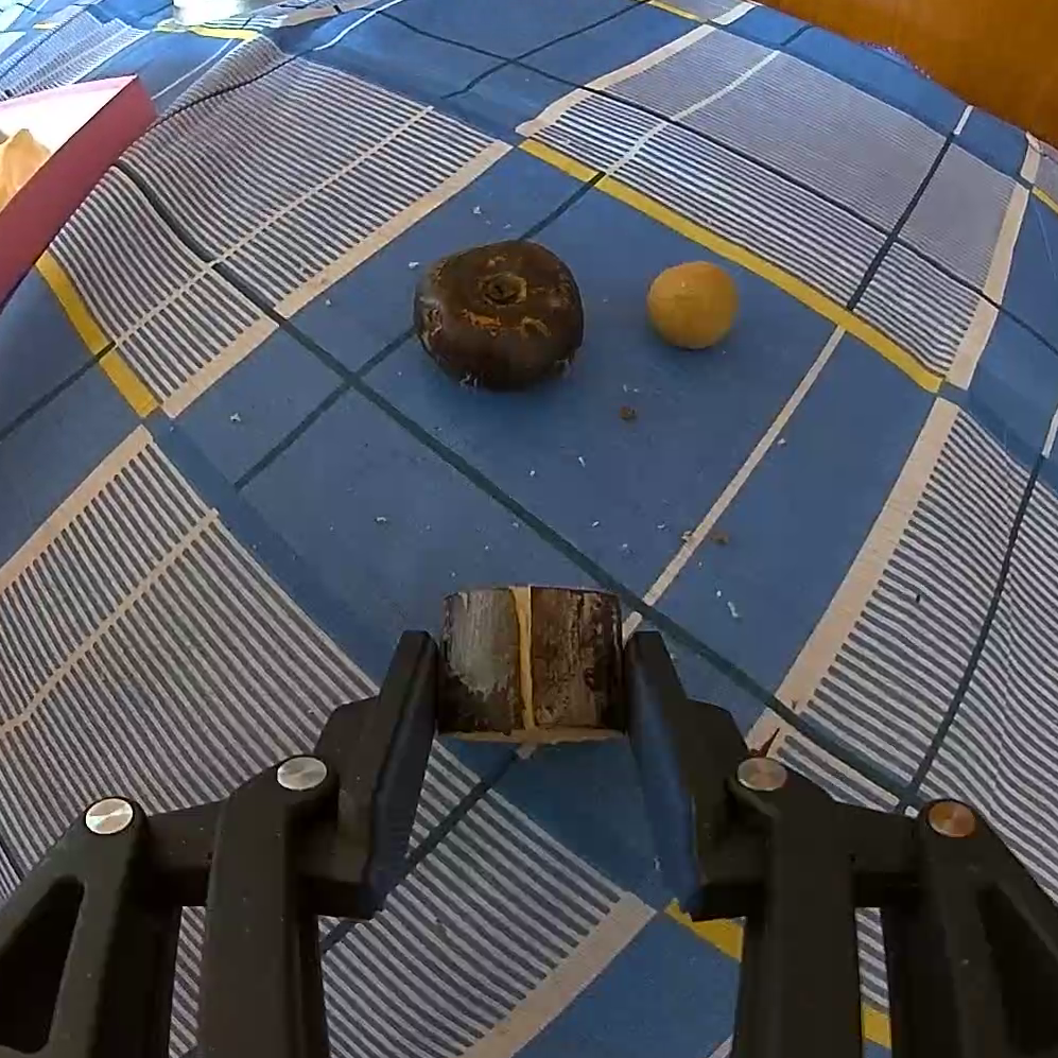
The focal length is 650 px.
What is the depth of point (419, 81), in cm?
23.9
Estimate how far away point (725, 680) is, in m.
0.135
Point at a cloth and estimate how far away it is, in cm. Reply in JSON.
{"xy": [994, 518], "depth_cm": 14.8}
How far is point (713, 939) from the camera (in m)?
0.106
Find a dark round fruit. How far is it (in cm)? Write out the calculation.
Pixel: (499, 316)
Endpoints: (416, 334), (580, 301)
Size in the image = sqrt((580 - 416)^2 + (334 - 301)^2) = 167 px
Real size ≈ 4.2 cm
Distance from the camera = focal length * real size / size in the image = 650 * 4.2 / 167 = 16.3 cm
